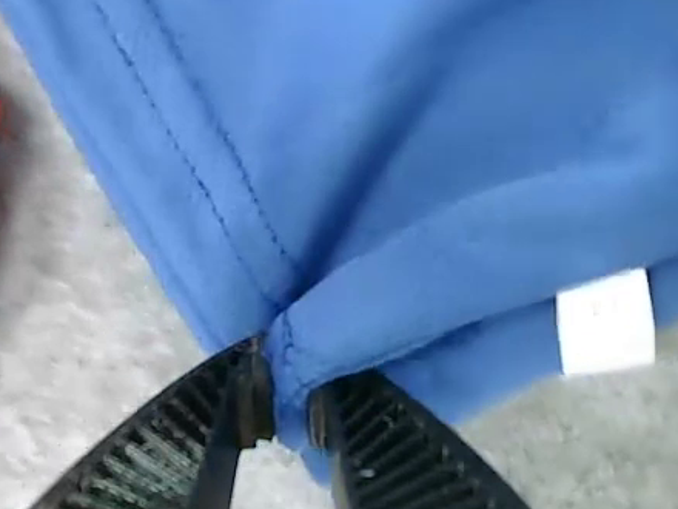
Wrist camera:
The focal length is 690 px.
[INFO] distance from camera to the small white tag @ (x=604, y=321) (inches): 5
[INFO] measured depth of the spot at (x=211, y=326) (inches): 5
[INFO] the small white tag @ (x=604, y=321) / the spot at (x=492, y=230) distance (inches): 1
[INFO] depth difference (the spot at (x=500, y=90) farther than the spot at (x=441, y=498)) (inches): 1
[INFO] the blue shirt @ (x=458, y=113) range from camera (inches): 4
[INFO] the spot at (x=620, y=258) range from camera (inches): 4
